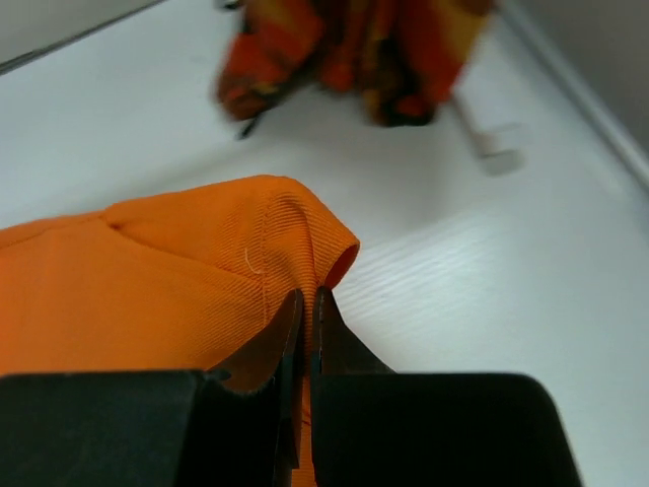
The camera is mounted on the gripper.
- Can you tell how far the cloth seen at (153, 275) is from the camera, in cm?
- 21.8 cm.
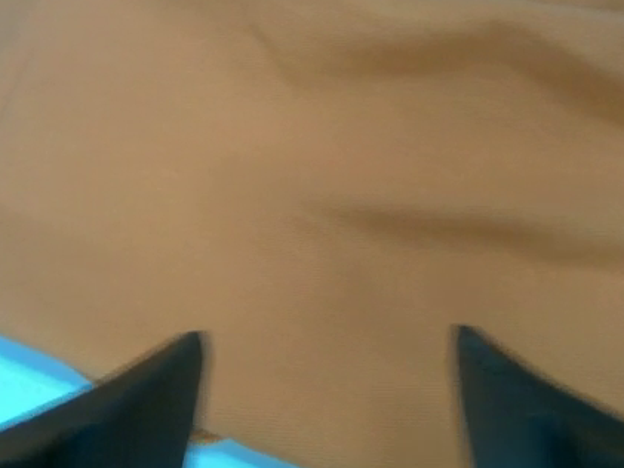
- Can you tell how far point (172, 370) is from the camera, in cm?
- 13.2 cm.
